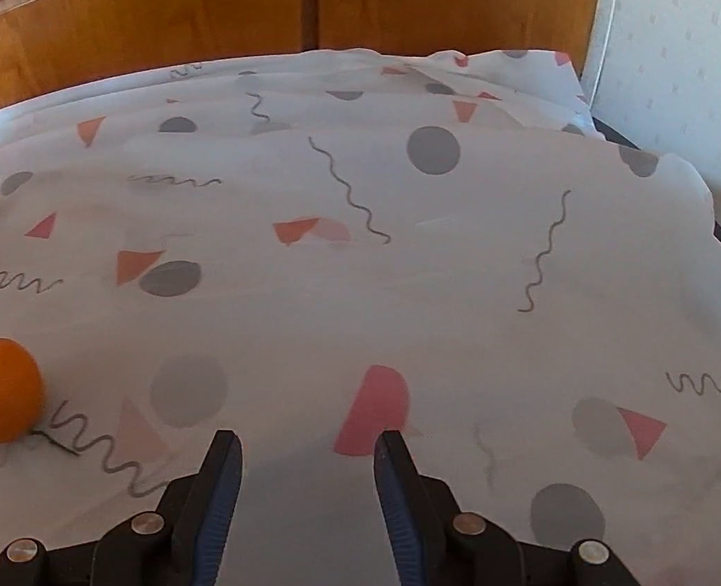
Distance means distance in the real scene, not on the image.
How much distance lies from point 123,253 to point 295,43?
326 millimetres

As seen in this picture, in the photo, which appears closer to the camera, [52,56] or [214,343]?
[214,343]

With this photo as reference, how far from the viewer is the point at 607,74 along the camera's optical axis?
18.43 inches

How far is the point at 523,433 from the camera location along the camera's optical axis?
0.145m

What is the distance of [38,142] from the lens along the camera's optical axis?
0.260 meters

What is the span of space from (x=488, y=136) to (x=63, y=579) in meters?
0.272

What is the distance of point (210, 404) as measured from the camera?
0.471 ft

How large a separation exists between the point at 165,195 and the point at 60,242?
0.237 feet

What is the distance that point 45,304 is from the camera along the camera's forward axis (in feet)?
0.562

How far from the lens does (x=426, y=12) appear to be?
0.408 m

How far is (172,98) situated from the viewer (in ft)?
1.154

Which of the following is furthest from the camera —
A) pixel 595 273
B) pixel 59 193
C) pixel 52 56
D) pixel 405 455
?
pixel 52 56

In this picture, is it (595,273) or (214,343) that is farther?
(595,273)

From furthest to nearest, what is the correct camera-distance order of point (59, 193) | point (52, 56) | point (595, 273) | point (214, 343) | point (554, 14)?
point (554, 14) > point (52, 56) > point (59, 193) > point (595, 273) > point (214, 343)

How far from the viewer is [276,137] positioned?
0.255 meters

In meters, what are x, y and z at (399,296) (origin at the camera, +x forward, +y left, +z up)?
(0.192, -0.018, -0.001)

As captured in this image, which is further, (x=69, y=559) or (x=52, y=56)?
(x=52, y=56)

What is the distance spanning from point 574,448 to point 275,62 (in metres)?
0.422

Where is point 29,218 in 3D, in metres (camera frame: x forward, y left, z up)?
(0.222, 0.218, 0.055)

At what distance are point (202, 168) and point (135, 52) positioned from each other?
0.229 metres

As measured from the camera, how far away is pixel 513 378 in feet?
0.537

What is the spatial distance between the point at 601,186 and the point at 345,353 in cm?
18.4

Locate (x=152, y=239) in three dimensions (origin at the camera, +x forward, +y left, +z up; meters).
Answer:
(0.212, 0.111, 0.031)
